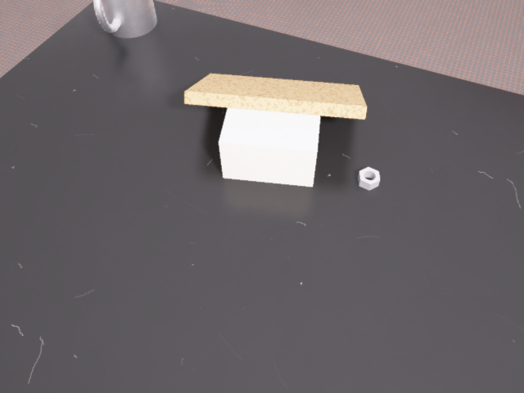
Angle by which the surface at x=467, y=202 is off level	0 degrees
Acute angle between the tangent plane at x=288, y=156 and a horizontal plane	90 degrees
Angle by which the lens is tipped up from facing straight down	37 degrees
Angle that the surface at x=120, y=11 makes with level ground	90 degrees
